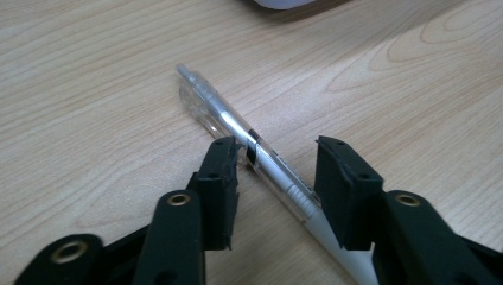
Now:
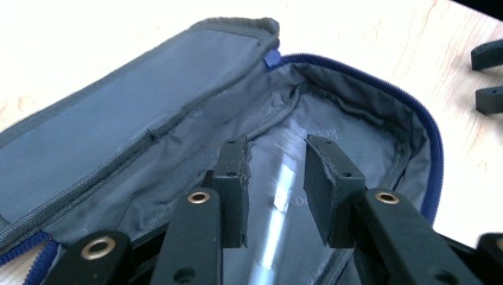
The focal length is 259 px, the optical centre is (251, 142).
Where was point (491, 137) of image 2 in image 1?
out of view
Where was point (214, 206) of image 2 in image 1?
on the gripper
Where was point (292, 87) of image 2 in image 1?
out of view
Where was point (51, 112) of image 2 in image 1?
out of view
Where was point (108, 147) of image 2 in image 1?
out of view
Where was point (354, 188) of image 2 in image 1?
on the gripper
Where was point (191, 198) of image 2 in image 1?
on the gripper
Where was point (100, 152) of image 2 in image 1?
out of view
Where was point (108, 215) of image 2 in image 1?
out of view
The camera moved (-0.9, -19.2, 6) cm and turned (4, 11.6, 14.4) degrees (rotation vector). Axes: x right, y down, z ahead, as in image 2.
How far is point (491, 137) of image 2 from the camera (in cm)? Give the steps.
In image 1: out of view, so can't triangulate
Estimated depth ≈ 21.0 cm
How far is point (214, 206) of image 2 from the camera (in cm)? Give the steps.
In image 1: it moves with the camera, so can't triangulate
Estimated depth ≈ 6.7 cm
